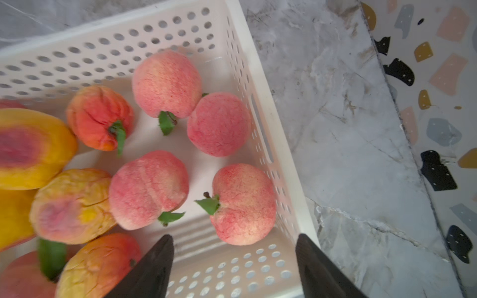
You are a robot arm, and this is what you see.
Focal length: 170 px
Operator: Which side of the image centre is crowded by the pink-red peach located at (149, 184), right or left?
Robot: Left
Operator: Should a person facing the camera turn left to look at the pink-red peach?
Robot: No
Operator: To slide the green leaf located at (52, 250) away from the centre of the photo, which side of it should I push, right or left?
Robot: Right
